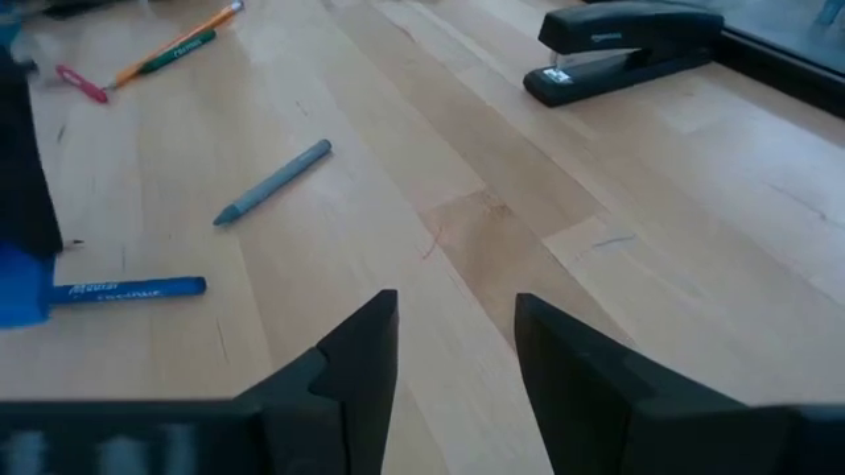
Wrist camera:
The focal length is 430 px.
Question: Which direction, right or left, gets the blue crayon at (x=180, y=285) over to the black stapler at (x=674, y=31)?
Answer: right

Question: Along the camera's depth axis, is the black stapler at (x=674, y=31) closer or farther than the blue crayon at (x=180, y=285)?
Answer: farther

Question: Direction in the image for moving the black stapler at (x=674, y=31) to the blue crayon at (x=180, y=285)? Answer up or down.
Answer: down

